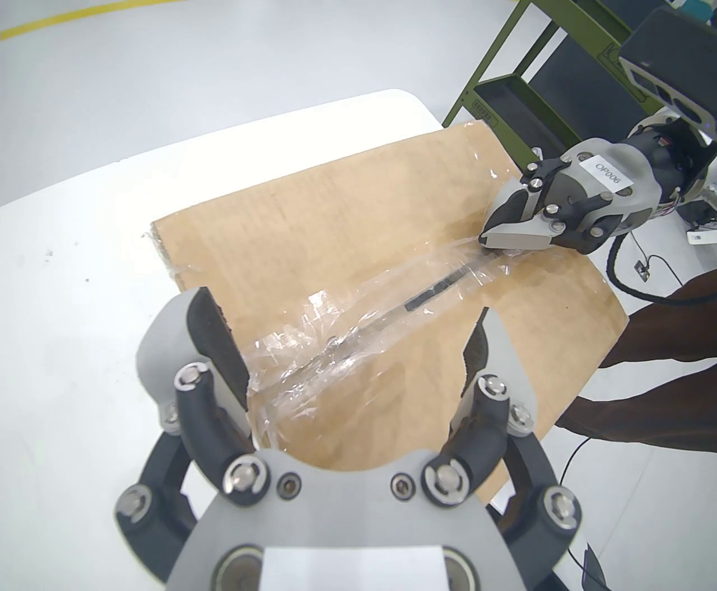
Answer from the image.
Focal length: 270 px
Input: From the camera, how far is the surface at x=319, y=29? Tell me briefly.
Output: The camera sees the surface at x=319, y=29 at a depth of 156.7 centimeters.
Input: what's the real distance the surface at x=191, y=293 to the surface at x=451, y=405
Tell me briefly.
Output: The distance separating the surface at x=191, y=293 and the surface at x=451, y=405 is roughly 16.0 centimeters.
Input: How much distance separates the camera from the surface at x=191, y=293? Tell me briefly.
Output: The range from the camera to the surface at x=191, y=293 is 10.0 centimeters.
